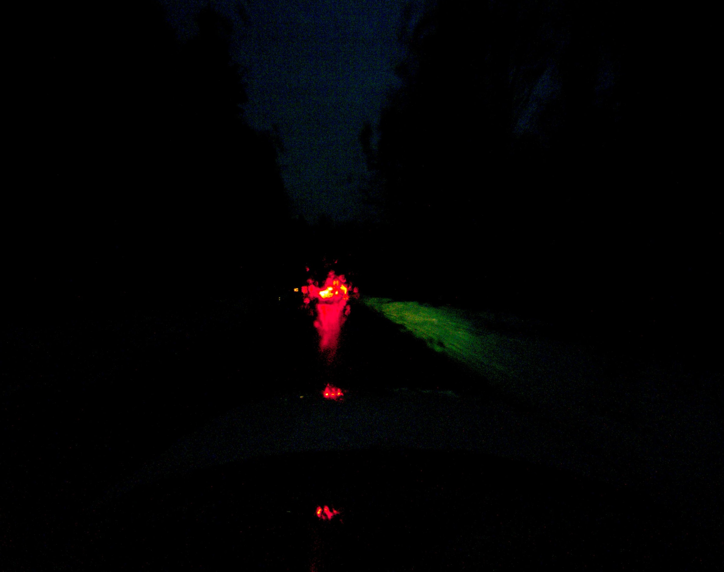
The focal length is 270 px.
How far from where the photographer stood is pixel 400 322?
421 inches

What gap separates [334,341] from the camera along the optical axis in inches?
291

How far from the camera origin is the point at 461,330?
8101 mm

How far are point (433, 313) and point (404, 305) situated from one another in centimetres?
328

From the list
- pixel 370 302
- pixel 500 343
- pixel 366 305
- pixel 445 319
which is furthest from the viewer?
pixel 370 302

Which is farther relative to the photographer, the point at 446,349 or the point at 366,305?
the point at 366,305

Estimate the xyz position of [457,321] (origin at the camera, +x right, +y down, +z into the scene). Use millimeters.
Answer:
(3250, 1315, 9728)

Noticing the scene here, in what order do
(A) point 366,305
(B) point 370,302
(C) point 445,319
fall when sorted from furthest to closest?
1. (B) point 370,302
2. (A) point 366,305
3. (C) point 445,319

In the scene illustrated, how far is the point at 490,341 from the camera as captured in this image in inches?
256

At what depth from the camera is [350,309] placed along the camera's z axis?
1727 cm

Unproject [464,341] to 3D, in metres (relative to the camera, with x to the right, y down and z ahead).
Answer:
(2.51, 1.47, 7.00)

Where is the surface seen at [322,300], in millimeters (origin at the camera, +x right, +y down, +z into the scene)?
(-4328, 1521, 26174)

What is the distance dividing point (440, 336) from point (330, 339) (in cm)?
314

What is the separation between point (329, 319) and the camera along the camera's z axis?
12.2 meters

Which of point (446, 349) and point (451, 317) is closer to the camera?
point (446, 349)

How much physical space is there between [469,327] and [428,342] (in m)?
2.22

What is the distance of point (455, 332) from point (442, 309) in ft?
15.3

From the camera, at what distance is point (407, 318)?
38.1ft

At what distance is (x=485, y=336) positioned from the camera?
7006 mm

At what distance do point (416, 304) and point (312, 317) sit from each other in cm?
587

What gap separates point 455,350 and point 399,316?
256 inches

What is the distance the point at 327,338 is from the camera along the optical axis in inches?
304

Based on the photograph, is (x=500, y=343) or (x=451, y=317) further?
(x=451, y=317)
